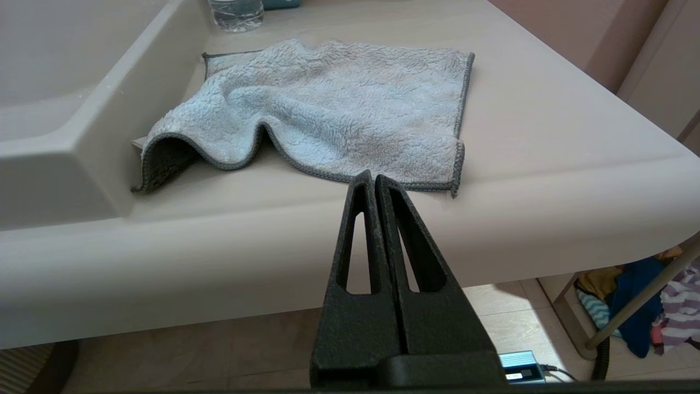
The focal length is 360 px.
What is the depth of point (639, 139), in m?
0.24
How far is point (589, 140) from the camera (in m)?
0.25
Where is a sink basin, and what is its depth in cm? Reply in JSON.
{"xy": [62, 50], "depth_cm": 43.5}
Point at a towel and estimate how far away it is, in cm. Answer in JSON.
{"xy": [361, 125], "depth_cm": 24.1}
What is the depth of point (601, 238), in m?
0.22
